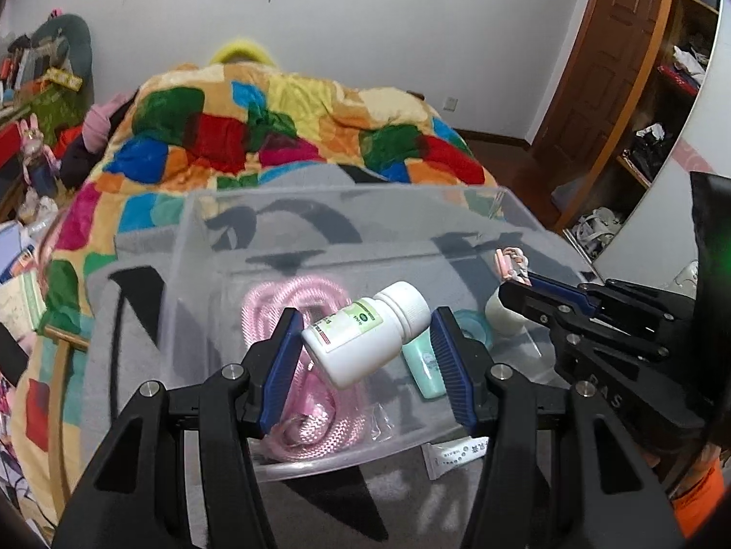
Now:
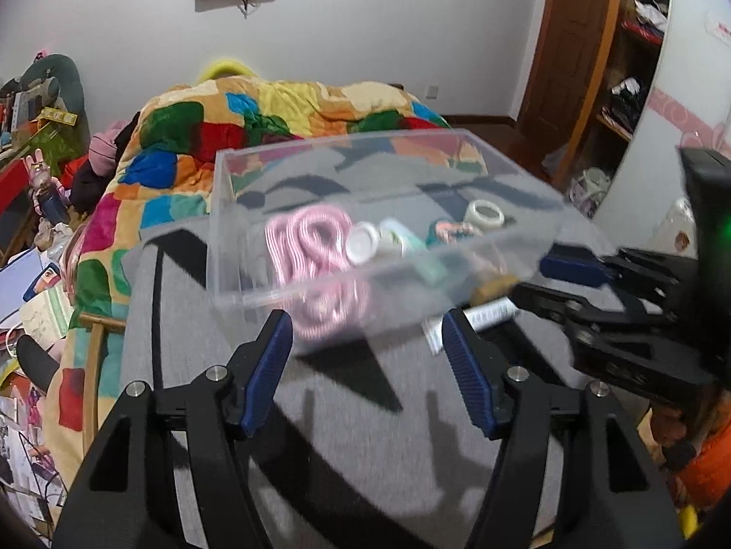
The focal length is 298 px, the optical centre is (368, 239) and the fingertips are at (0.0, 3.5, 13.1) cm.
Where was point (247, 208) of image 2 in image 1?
[228, 249]
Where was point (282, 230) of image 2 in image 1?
[265, 307]
